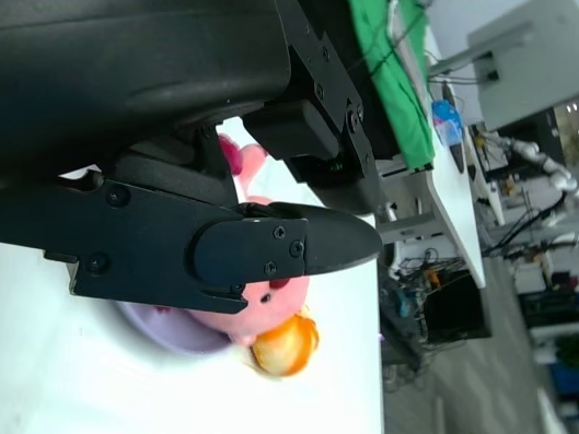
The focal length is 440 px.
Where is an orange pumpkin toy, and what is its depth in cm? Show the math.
Position in the image: (285, 344)
Edges: (258, 366), (317, 331)
Apparent size = √((317 - 258)² + (366 - 331)²) = 69 px
True size ≈ 7.5 cm
Distance = focal length · true size / apparent size = 440 · 7.5 / 69 = 47.8 cm
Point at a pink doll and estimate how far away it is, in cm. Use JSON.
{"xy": [265, 296], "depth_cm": 35.6}
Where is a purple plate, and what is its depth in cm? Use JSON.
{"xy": [155, 327], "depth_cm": 33.0}
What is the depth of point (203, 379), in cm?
39.0
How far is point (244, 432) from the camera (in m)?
0.417
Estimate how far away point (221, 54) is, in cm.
7.4
